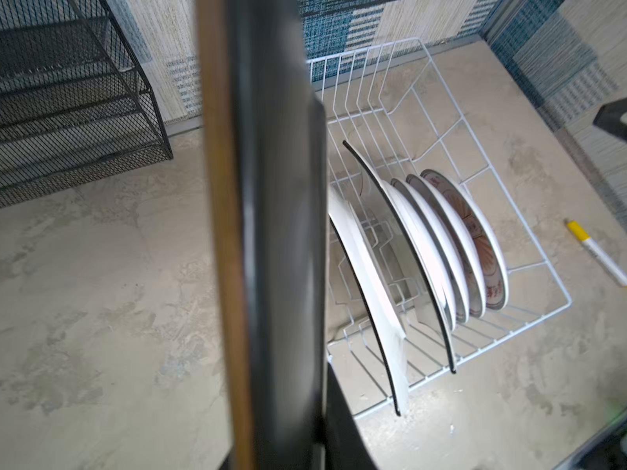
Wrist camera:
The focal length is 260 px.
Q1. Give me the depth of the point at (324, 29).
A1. Approx. 476 millimetres

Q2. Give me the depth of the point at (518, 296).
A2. Approx. 485 millimetres

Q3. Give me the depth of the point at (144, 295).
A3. Approx. 388 millimetres

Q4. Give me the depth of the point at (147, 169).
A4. Approx. 443 millimetres

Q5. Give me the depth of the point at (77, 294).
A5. Approx. 375 millimetres

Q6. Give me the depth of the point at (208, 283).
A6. Approx. 407 millimetres

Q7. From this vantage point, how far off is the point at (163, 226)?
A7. Approx. 420 millimetres

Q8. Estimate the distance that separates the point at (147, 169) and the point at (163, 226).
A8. Approx. 107 millimetres

